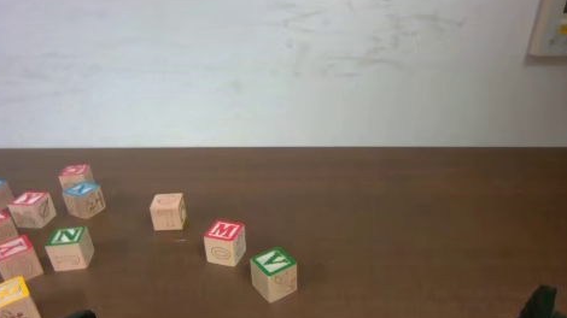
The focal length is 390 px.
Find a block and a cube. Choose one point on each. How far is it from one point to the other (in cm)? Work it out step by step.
Block: pixel (10, 311), depth: about 30.1 cm
Cube: pixel (224, 242), depth: about 36.5 cm
Difference across the image: about 16.3 cm
Depth difference = 36.5 - 30.1 = 6.4 cm
Total distance = sqrt(difference across the image^2 + depth difference^2) = sqrt(16.3^2 + 6.4^2) = 17.5 cm
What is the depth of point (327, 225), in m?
0.437
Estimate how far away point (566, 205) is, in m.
0.469
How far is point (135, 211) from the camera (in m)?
0.468
